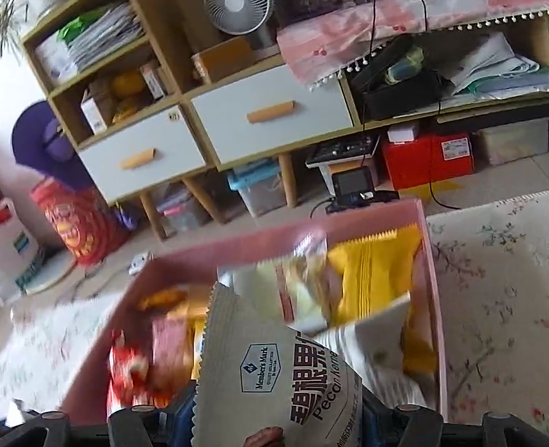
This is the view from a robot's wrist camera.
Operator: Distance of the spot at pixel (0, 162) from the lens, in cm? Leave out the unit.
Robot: 151.5
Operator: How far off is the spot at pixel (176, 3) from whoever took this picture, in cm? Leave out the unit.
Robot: 99.2
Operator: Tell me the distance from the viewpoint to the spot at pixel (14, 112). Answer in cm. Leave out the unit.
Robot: 136.1
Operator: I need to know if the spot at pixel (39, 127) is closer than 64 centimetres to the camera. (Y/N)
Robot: N
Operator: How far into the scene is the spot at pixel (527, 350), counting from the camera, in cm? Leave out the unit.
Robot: 20.4
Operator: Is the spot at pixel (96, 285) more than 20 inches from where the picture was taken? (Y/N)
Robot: Y
